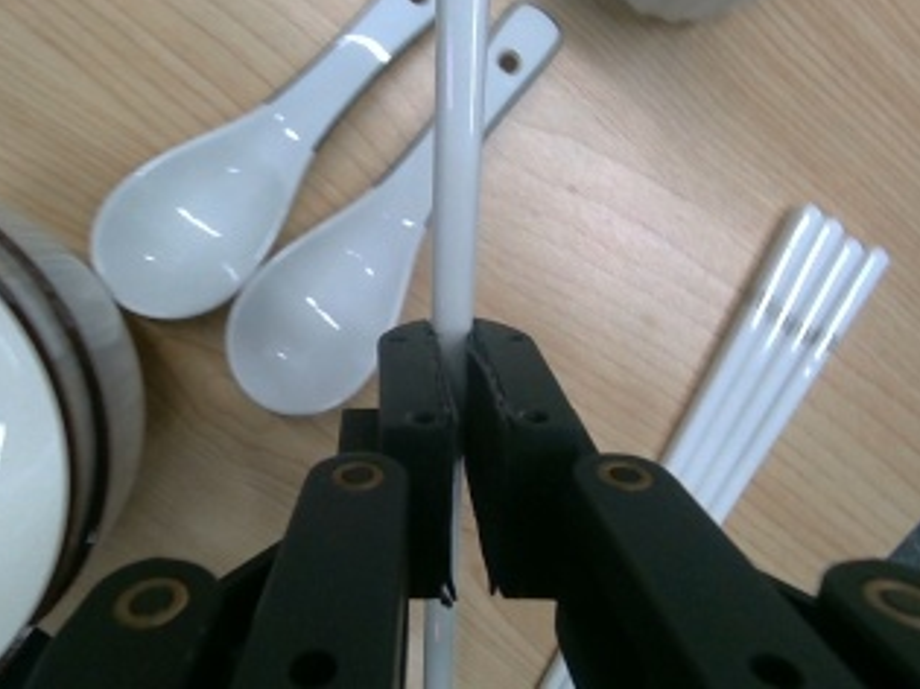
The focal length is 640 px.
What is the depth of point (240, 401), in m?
0.198
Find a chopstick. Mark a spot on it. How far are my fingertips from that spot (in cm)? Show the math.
Where the fingertips would meet: at (442, 385), depth ≈ 11.2 cm
Chopstick: at (822, 272), depth ≈ 18.9 cm
Ahead = object depth - fingertip depth = 18.9 - 11.2 = 7.7 cm
Right of the fingertips ≈ 12.0 cm
Down from the fingertips ≈ -2.8 cm
Distance = sqrt(ahead^2 + right^2 + down^2) = sqrt(7.7^2 + 12.0^2 + (-2.8)^2) = 14.5 cm
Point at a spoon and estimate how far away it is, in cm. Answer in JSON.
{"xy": [191, 220], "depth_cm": 17.7}
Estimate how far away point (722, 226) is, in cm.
19.3
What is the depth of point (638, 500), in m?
0.067
